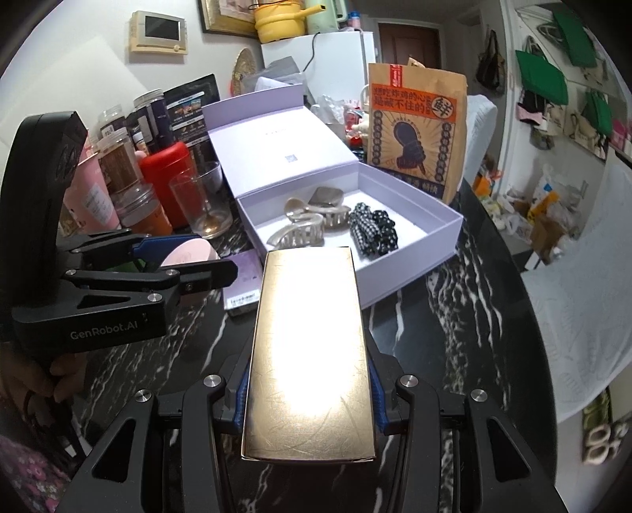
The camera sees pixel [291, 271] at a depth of 11.5cm.
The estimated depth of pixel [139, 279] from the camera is 9.8cm.
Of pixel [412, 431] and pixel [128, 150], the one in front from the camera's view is pixel [412, 431].
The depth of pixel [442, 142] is 28.5cm.
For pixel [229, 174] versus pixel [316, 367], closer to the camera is pixel [316, 367].
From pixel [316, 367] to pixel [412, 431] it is 4.2cm.
